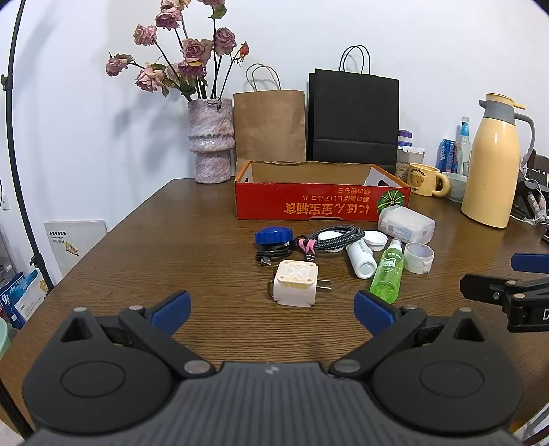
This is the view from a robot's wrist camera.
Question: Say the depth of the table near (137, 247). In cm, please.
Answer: 37.4

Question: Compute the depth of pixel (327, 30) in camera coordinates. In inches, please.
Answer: 24.3

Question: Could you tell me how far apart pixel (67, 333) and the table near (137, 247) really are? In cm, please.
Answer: 34.5

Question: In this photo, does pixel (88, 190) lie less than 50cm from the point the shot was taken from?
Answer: no

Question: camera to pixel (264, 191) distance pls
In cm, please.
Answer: 44.3

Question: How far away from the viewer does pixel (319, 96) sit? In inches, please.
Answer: 24.4

